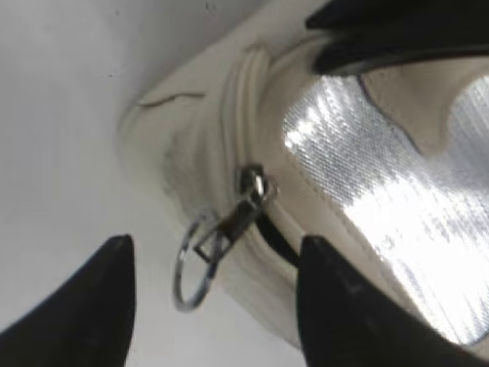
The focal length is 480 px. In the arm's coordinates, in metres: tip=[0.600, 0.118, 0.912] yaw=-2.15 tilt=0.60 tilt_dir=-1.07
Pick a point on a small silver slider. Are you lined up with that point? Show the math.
Small silver slider: at (253, 187)
Spot straight below the gripper: (128, 241)
Error right in the picture ≈ 0.010 m
Error up in the picture ≈ 0.022 m
Picture right, in the arm's axes = (cos(yaw), sin(yaw)) = (cos(-2.15), sin(-2.15)) = (-0.547, -0.837)
Picture up, in the arm's axes = (-sin(yaw), cos(yaw)) = (0.837, -0.547)
Move = error right × picture right + error up × picture up = 0.010 × (-0.547, -0.837) + 0.022 × (0.837, -0.547) = (0.013, -0.020) m
Goal = tip + move = (0.600, 0.118) + (0.013, -0.020) = (0.613, 0.098) m
Length of the move = √(0.013² + (-0.020)²) = 0.024 m
Lined up (within 0.02 m)? 0.024 ≥ 0.02, so no
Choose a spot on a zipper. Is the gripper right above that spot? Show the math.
Zipper: at (236, 129)
Spot straight below the gripper: (128, 241)
Error right in the picture ≈ 0.005 m
Error up in the picture ≈ 0.038 m
Picture right, in the arm's axes = (cos(yaw), sin(yaw)) = (cos(-2.15), sin(-2.15)) = (-0.547, -0.837)
Picture up, in the arm's axes = (-sin(yaw), cos(yaw)) = (0.837, -0.547)
Move = error right × picture right + error up × picture up = 0.005 × (-0.547, -0.837) + 0.038 × (0.837, -0.547) = (0.029, -0.025) m
Goal = tip + move = (0.600, 0.118) + (0.029, -0.025) = (0.629, 0.093) m
Length of the move = √(0.029² + (-0.025)²) = 0.038 m
Lined up (within 0.02 m)? 0.038 ≥ 0.02, so no
